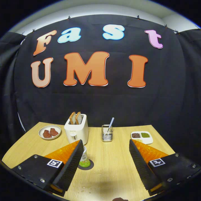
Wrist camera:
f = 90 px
What is the true 3D distance from the spot at [123, 123] to the bottle at [84, 160]? Answer: 51.8 cm
Find the depth of the bottle at [84, 160]. Answer: 30.9 cm
Give the depth of the spot at [128, 170] relative to the camera. Answer: 29.8 cm
The spot at [145, 48] is it farther from camera than the spot at [115, 166]? Reply YES or NO. Answer: YES
